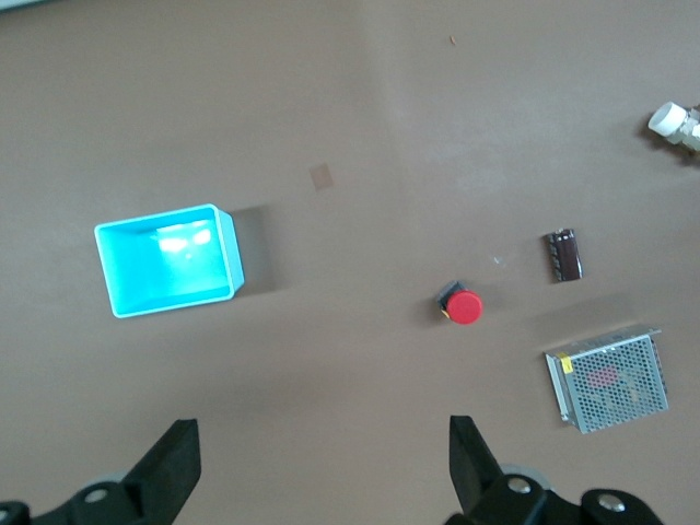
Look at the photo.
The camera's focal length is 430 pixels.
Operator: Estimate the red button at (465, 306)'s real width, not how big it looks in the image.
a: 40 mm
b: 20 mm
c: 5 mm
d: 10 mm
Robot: a: 40 mm
